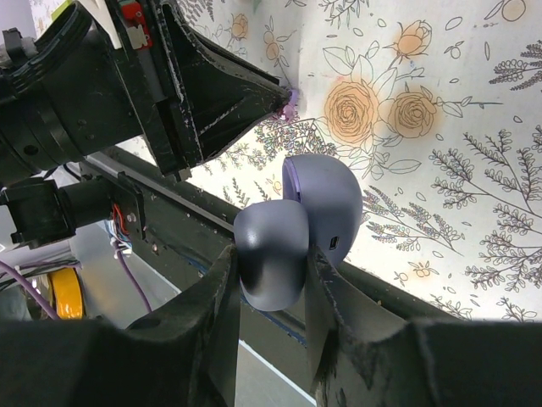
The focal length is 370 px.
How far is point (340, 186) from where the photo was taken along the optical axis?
133mm

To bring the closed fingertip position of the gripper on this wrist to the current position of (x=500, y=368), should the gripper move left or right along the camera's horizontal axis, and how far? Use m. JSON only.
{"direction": "right", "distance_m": 0.019}

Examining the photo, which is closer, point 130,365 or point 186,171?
point 130,365

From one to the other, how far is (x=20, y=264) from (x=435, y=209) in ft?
2.805

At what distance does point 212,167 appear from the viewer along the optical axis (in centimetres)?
35.9

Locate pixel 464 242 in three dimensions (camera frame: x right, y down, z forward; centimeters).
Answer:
(11.1, 2.3, 20.7)

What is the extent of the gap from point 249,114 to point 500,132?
14.4 centimetres

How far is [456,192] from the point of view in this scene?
203 mm

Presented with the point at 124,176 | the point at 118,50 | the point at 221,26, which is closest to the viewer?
the point at 118,50

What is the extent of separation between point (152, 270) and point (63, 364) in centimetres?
52.8

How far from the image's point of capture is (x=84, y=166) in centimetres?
59.8

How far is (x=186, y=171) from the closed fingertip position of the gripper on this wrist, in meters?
0.091

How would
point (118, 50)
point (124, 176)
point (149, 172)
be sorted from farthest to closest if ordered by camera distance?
1. point (124, 176)
2. point (149, 172)
3. point (118, 50)

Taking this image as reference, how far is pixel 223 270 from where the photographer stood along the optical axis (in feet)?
0.361

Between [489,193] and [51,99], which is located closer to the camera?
[51,99]

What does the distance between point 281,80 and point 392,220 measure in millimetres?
128

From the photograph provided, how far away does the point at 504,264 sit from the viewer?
19.5cm

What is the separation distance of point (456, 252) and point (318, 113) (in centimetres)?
12.5

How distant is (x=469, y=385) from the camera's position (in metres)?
0.030

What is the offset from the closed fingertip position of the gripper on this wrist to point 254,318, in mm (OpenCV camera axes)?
(-18, 98, 225)

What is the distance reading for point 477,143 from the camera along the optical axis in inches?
7.41

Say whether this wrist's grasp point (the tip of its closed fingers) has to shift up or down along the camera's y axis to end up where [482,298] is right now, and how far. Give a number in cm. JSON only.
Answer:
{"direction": "down", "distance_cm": 3.5}

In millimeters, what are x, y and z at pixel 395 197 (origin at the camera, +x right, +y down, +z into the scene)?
(79, -4, 229)

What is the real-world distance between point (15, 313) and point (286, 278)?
101.3 cm

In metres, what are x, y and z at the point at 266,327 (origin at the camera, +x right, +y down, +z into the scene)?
(-0.005, 0.124, 0.364)

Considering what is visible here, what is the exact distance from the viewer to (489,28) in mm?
171

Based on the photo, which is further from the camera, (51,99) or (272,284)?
(51,99)
